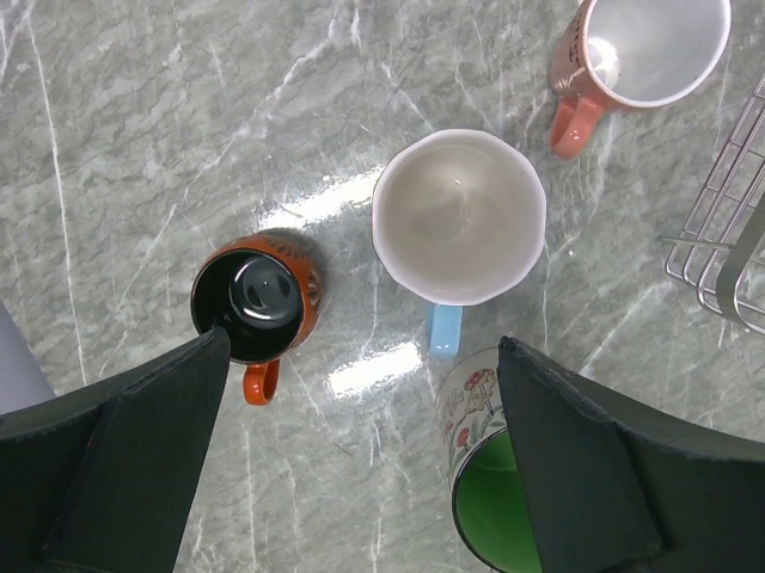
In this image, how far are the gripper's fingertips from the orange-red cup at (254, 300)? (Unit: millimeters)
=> ~201mm
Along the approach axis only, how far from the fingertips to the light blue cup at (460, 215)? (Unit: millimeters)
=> ~167mm
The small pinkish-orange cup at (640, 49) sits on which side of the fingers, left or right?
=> right
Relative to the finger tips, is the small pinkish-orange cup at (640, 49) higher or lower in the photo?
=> higher
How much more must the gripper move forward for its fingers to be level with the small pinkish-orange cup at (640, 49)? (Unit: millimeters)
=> ~213mm
